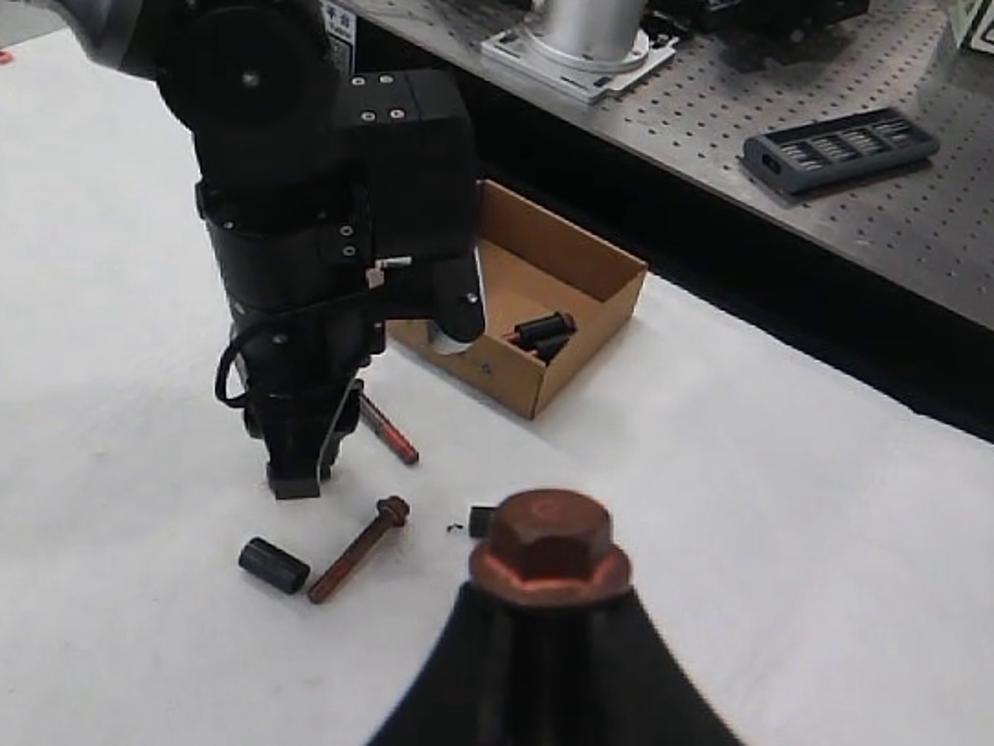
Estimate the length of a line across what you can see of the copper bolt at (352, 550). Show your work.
Physical span ~ 7.4 cm
Opposite edges: (308, 595), (402, 501)
Span in pixels = sqrt((402 - 308)**2 + (595 - 501)**2) = 133 px
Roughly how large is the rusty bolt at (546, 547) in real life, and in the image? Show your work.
Physical span ~ 1.7 cm
Opposite edges: (478, 547), (618, 547)
Span in pixels = 618 - 478 = 140 px
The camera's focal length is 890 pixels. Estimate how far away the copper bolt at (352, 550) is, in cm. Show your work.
Distance = focal length * physical span / span in pixels = 890 * 7.4 / 133 = 49.5 cm
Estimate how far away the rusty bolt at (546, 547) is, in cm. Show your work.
Distance = focal length * physical span / span in pixels = 890 * 1.7 / 140 = 10.8 cm
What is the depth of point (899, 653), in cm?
52.8
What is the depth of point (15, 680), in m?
0.435
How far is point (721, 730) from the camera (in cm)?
7.5
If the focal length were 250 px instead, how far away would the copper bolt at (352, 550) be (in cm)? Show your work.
Distance = focal length * physical span / span in pixels = 250 * 7.4 / 133 = 13.9 cm
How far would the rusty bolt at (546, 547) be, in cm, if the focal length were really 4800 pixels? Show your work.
Distance = focal length * physical span / span in pixels = 4800 * 1.7 / 140 = 58.3 cm
